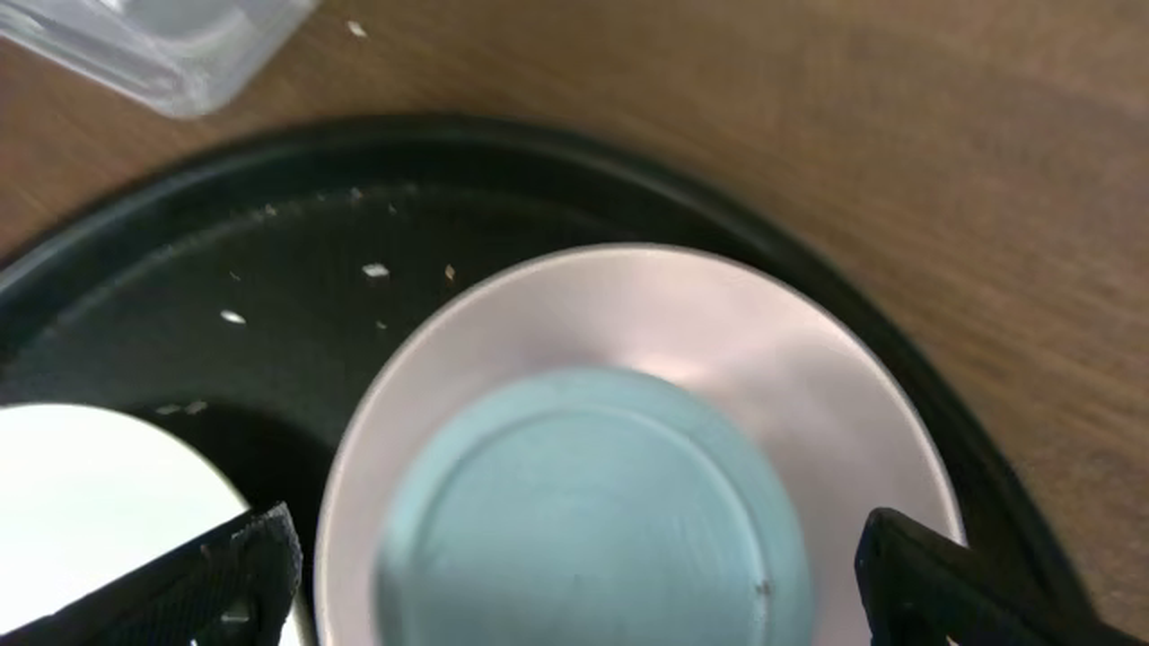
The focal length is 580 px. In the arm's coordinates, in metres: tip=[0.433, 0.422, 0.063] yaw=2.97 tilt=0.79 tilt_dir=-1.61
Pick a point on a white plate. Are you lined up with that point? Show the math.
White plate: pixel (659, 311)
Going straight down, the gripper lands at: (600, 536)
Offset right in the image ≈ 0.017 m
Offset up in the image ≈ 0.049 m
Image right, in the arm's axes = (cos(yaw), sin(yaw)) = (cos(2.97), sin(2.97)) = (-0.985, 0.171)
Image up, in the arm's axes = (-sin(yaw), cos(yaw)) = (-0.171, -0.985)
Move = offset right × image right + offset up × image up = 0.017 × (-0.985, 0.171) + 0.049 × (-0.171, -0.985) = (-0.025, -0.045) m
Target = tip + move = (0.433, 0.422) + (-0.025, -0.045) = (0.408, 0.377) m
Length of the move = √((-0.025)² + (-0.045)²) = 0.051 m
Lined up (within 0.02 m)? 0.051 ≥ 0.02, so no
